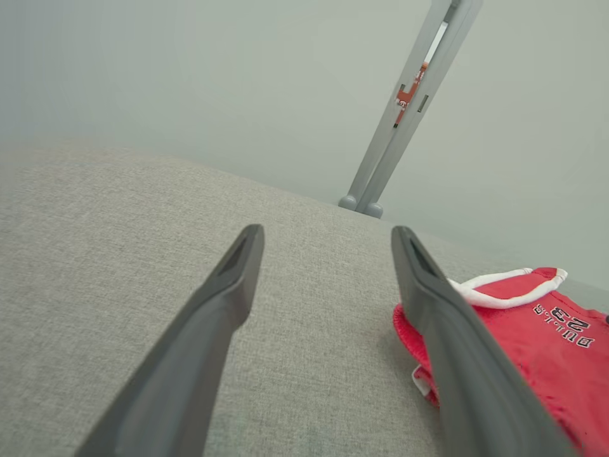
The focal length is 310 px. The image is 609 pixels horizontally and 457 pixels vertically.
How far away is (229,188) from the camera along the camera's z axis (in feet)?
1.15

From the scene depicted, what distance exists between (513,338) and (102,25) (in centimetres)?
75.8

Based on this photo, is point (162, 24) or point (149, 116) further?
point (149, 116)

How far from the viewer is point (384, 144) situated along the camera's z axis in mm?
644

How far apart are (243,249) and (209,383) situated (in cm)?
3.7

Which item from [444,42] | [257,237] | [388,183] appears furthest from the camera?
[388,183]

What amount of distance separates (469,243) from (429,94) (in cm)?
40.6

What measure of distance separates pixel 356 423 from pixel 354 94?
0.56 meters

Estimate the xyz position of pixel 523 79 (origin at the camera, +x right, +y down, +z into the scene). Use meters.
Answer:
(0.422, -0.287, 0.553)

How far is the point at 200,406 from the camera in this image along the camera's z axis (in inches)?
2.47

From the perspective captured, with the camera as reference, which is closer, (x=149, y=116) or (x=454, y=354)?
(x=454, y=354)

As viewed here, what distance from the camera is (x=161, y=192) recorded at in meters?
0.30

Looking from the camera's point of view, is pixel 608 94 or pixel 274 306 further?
pixel 608 94

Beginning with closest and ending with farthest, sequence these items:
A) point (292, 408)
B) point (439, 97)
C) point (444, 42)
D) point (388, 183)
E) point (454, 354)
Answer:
point (454, 354) → point (292, 408) → point (444, 42) → point (439, 97) → point (388, 183)

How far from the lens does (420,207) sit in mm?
728

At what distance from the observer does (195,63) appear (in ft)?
1.86

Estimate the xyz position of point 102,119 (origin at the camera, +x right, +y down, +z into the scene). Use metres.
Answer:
(-0.411, -0.224, 0.631)

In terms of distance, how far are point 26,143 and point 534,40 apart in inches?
30.66

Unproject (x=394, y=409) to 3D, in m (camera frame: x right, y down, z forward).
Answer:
(0.057, 0.114, 0.193)

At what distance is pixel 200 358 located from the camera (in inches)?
2.52

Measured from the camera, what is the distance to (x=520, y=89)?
1.846 feet

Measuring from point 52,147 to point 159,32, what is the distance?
0.34 m

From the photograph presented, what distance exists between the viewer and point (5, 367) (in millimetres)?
155
